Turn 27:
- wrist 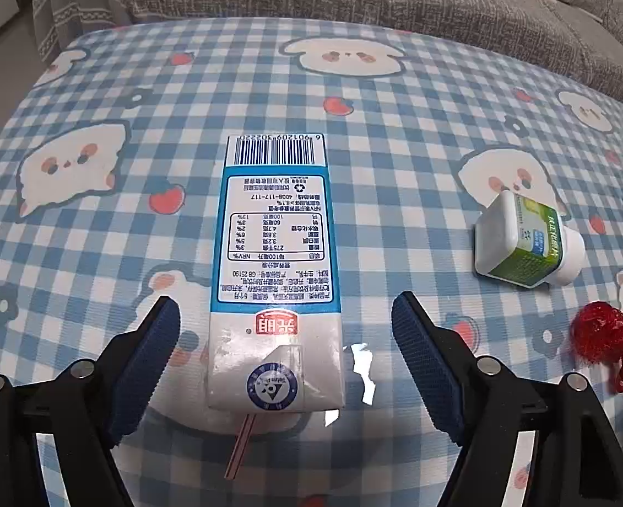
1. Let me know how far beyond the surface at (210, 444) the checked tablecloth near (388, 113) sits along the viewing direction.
around 111 millimeters
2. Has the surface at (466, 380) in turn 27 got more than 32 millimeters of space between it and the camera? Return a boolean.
true
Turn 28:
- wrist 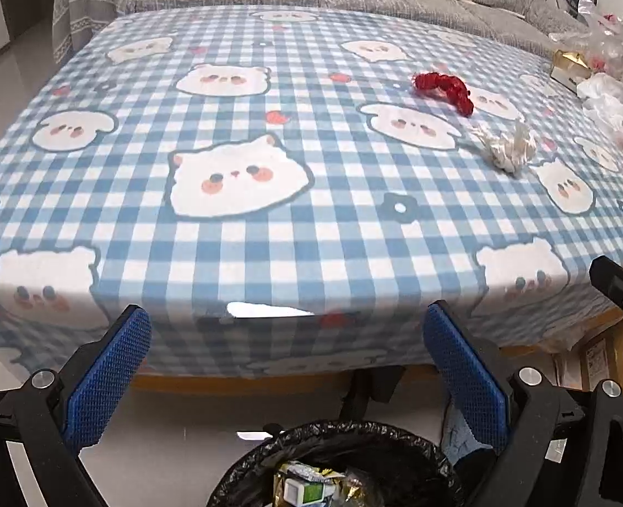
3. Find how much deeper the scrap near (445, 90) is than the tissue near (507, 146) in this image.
around 65 millimeters
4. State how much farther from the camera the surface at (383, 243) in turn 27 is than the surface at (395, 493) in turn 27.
around 61 millimeters
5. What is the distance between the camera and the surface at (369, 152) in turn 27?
around 225 millimeters
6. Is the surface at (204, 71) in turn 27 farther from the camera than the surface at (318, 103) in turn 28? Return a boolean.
false
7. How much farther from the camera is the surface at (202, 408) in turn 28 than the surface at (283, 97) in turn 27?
310 millimeters
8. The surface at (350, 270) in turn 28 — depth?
around 205 millimeters
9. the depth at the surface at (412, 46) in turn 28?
around 459 millimeters
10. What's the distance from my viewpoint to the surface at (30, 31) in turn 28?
around 1733 millimeters
